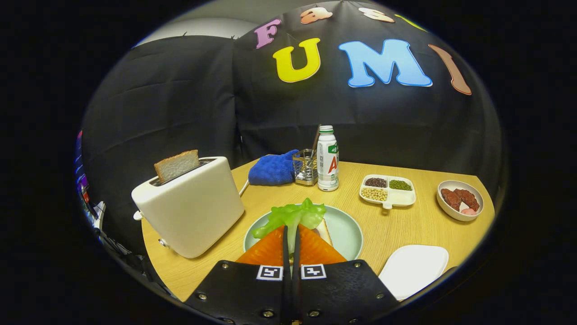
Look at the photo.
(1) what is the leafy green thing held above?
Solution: the pale green plate
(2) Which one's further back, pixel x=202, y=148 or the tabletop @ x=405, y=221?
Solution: Pixel x=202, y=148.
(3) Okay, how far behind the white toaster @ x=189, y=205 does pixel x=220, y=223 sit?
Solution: 65mm.
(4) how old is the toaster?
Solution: Can't tell its age from a photo.
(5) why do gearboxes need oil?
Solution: Oil cuts friction and wear between the gear teeth and helps carry heat away.
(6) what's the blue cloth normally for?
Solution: wiping and drying things
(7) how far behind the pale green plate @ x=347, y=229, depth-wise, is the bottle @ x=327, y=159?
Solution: 142mm.
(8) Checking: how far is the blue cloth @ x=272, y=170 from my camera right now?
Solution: 490mm.
